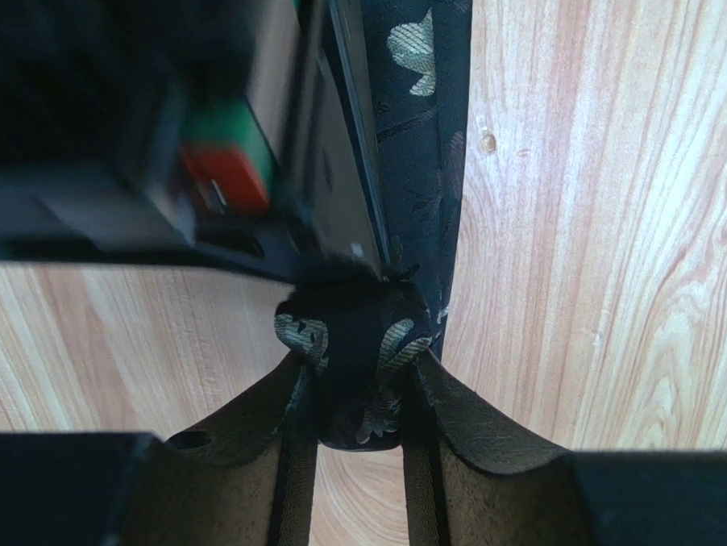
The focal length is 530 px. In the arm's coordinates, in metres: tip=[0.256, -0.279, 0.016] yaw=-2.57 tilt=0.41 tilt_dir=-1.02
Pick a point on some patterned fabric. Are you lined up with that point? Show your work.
Patterned fabric: pixel (356, 337)
Where the gripper would land: (362, 341)
Gap right in the image ≈ -0.001 m
Gap up in the image ≈ 0.020 m
Image right, in the arm's axes = (cos(yaw), sin(yaw)) = (cos(-2.57), sin(-2.57)) = (-0.841, -0.541)
Image up, in the arm's axes = (-sin(yaw), cos(yaw)) = (0.541, -0.841)
Move = gap right × image right + gap up × image up = -0.001 × (-0.841, -0.541) + 0.020 × (0.541, -0.841) = (0.012, -0.016) m
New position = tip + move = (0.256, -0.279) + (0.012, -0.016) = (0.268, -0.295) m
Length of the move = √(0.012² + (-0.016)²) = 0.02000 m
Lined up (within 0.02 m)? 0.02000 ≥ 0.02, so no
